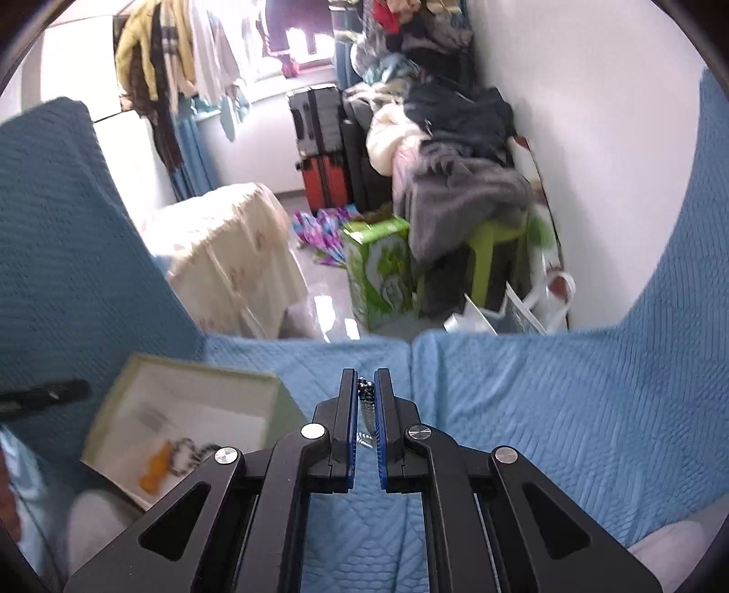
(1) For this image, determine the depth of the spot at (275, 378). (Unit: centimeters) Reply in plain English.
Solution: The spot at (275, 378) sits 24.3 centimeters from the camera.
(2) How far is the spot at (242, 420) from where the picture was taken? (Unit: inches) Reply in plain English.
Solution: The distance from the camera to the spot at (242, 420) is 12.8 inches.
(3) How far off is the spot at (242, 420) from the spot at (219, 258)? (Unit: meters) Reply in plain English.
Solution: The spot at (242, 420) lies at a distance from the spot at (219, 258) of about 0.374 meters.
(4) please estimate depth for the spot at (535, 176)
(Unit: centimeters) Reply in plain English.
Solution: The spot at (535, 176) is at a depth of 69.0 centimeters.
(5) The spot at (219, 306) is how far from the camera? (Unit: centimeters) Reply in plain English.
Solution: Relative to the camera, the spot at (219, 306) sits at a depth of 55.3 centimeters.
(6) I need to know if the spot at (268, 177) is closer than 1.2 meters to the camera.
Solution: nope
